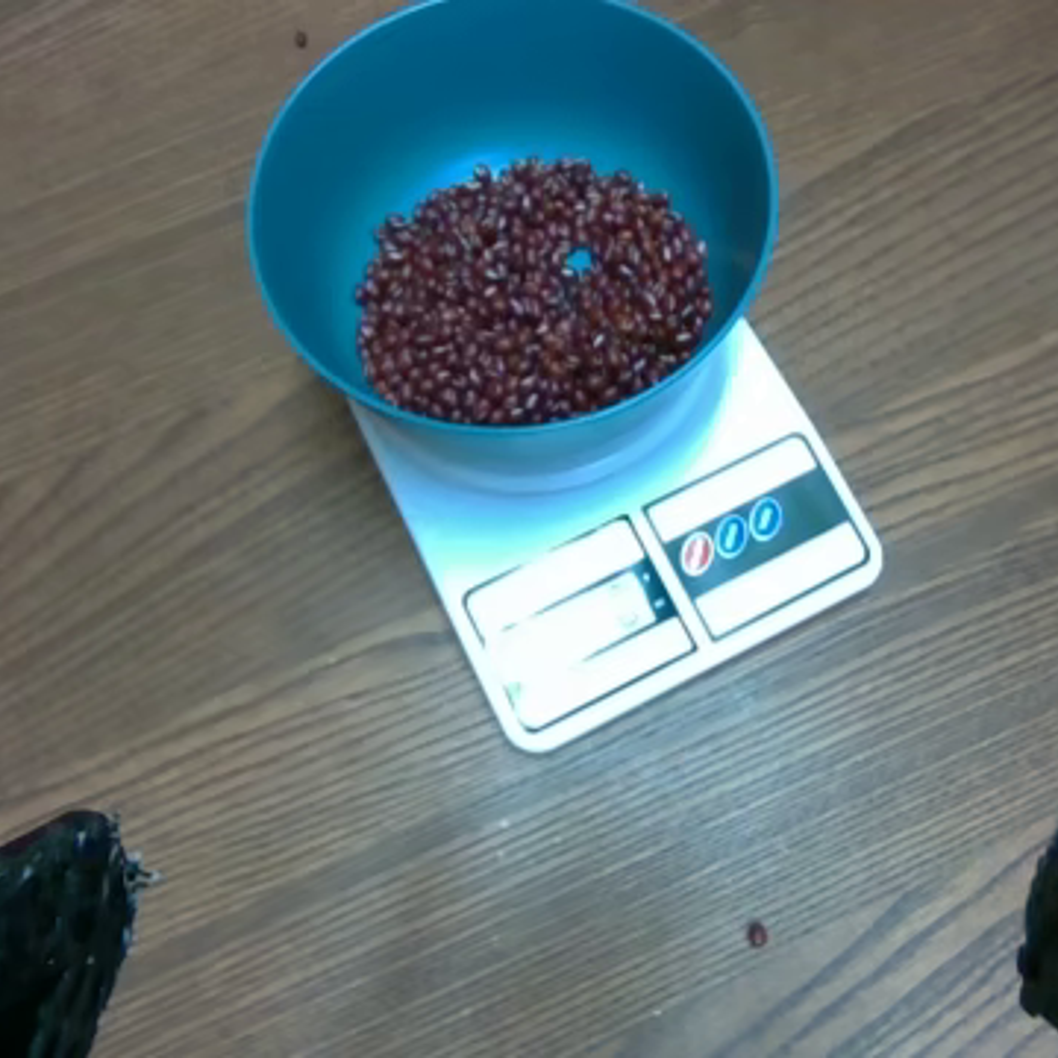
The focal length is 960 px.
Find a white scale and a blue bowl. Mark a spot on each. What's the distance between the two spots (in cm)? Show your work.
White scale: at (621, 571), depth: about 34.7 cm
Blue bowl: at (495, 83), depth: about 35.1 cm
Gap in the image plane: about 18.6 cm
Depth gap = 35.1 - 34.7 = 0.4 cm
Straight-line distance = sqrt(gap in the image plane^2 + depth gap^2) = sqrt(18.6^2 + 0.4^2) = 18.6 cm
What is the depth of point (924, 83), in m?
0.440
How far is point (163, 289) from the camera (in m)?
0.413
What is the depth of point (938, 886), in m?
0.328
